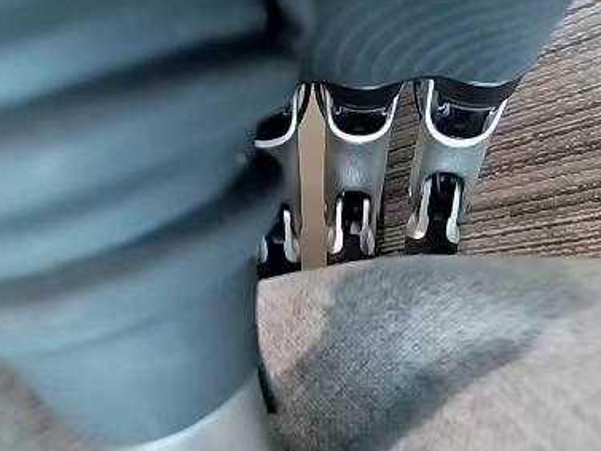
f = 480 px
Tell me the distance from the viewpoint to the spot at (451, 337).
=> About 0.089 m from the camera.
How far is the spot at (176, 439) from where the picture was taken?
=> Somewhere near 0.068 m.
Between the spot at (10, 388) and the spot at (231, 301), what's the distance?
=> 0.043 m
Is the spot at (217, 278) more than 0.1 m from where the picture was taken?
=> nope
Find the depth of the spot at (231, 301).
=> It's 0.064 m away.
